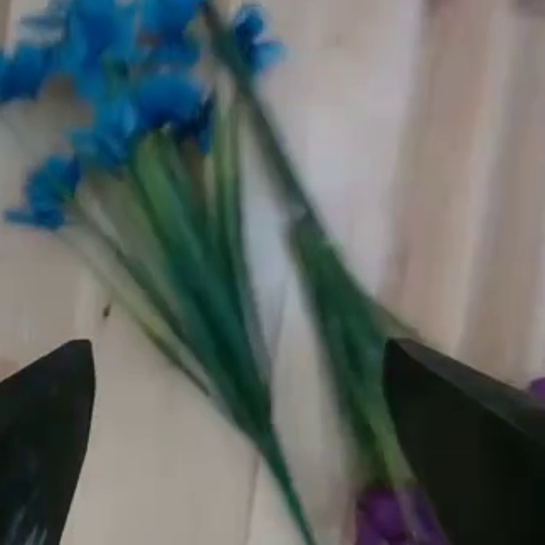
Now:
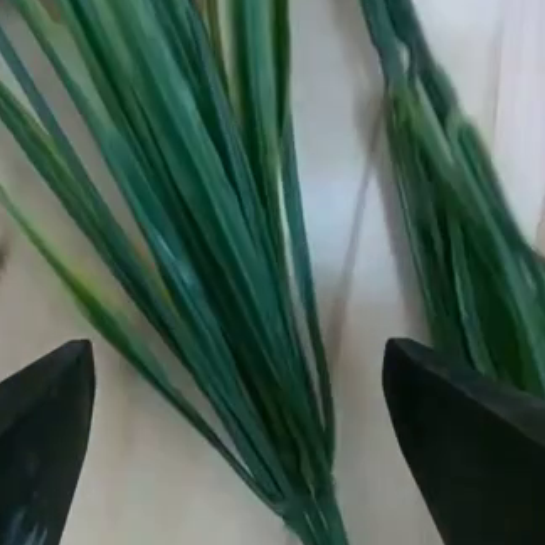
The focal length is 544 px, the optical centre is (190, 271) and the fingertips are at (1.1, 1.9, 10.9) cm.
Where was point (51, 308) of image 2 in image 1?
[131, 338]
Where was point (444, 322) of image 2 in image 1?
[330, 343]
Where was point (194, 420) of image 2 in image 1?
[206, 392]
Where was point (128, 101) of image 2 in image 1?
[169, 242]
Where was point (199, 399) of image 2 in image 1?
[208, 380]
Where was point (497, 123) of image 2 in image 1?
[353, 240]
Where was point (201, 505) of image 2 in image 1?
[206, 438]
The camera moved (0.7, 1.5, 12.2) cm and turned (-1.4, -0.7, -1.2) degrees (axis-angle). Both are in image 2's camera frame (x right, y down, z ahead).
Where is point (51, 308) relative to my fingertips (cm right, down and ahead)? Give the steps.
Match in image 1: (131, 338)
Lens distortion: small
With the camera's turn undone = (131, 338) rotated by (1.4, 0.7, 1.2) degrees = (137, 323)
Disparity in x = 137 - 51 = 86 px
Pixels from centre = 137 - 190 = -53 px
Depth = (focal length · move right - pixels from centre · move ahead) / disparity = (544 · 0.7 - (-53) · 12.2) / 86 = (380.8 - (-646.6)) / 86 = 1027.4 / 86 = 11.9 cm
Right of the camera = (x - centre x) · depth / focal length = (51 - 190) · 11.9 / 544 = -3.0 cm
Down from the camera = (y - centre y) · depth / focal length = (308 - 271) · 11.9 / 544 = 0.8 cm
Offset = (right, down, depth) - fingertips = (-3.0, 0.8, 11.9) - (1.1, 1.9, 10.9) = (-4.1, -1.1, 1.0) cm
Between the fingers? maybe
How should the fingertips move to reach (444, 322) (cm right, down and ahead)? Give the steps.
Match in image 1: (330, 343)
Lens distortion: small
With the camera's turn undone = (330, 343) rotated by (1.4, 0.7, 1.2) degrees = (335, 333)
Disparity in x = 335 - 444 = -109 px
Pixels from centre = 335 - 190 = 145 px
Depth = (focal length · move right - pixels from centre · move ahead) / disparity = (544 · 0.7 - 145 · 12.2) / (-109) = (380.8 - 1769) / (-109) = -1388.2 / (-109) = 12.7 cm
Right of the camera = (x - centre x) · depth / focal length = (444 - 190) · 12.7 / 544 = 5.9 cm
Down from the camera = (y - centre y) · depth / focal length = (322 - 271) · 12.7 / 544 = 1.2 cm
Offset = (right, down, depth) - fingertips = (5.9, 1.2, 12.7) - (1.1, 1.9, 10.9) = (4.8, -0.7, 1.8) cm
Between the fingers? no
